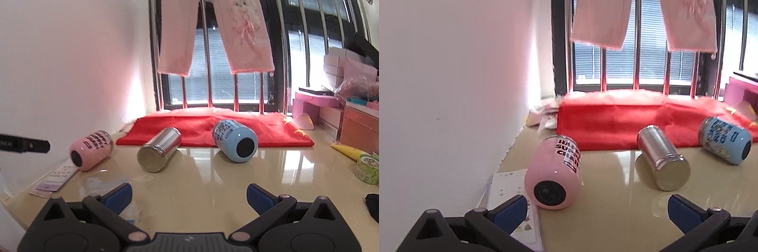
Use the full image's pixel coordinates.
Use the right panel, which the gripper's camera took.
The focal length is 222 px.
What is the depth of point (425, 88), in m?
0.191
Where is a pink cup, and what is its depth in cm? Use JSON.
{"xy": [554, 172], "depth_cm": 28.7}
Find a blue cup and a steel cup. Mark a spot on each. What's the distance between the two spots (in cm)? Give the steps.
Blue cup: at (726, 140), depth ≈ 41.1 cm
Steel cup: at (663, 161), depth ≈ 34.4 cm
Gap across the image ≈ 17.1 cm
Depth gap = 41.1 - 34.4 = 6.7 cm
Total distance = √(gap across the image² + depth gap²) = √(17.1² + 6.7²) = 18.4 cm
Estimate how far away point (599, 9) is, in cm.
63.7
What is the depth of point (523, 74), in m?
0.637
